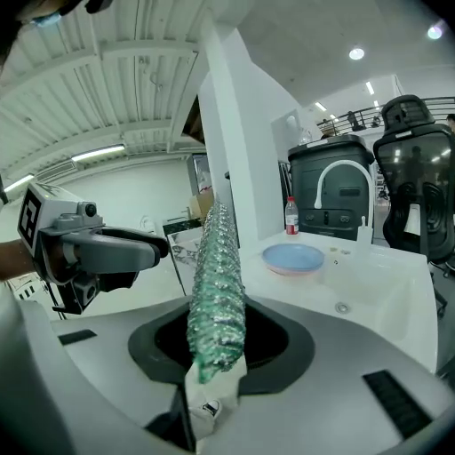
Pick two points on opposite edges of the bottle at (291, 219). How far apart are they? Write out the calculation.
Real span ≈ 19.0 cm
Opposite edges: (291, 196), (291, 234)
Span in pixels = 234 - 196 = 38 px
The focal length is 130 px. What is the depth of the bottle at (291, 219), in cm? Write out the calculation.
Distance = focal length × real span / span in pixels = 130 × 19.0 / 38 = 65.0 cm
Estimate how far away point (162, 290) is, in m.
1.670
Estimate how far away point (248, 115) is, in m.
0.621
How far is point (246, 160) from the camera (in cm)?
66.8
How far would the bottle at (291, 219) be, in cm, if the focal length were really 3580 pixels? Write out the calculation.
Distance = focal length × real span / span in pixels = 3580 × 19.0 / 38 = 1790.0 cm
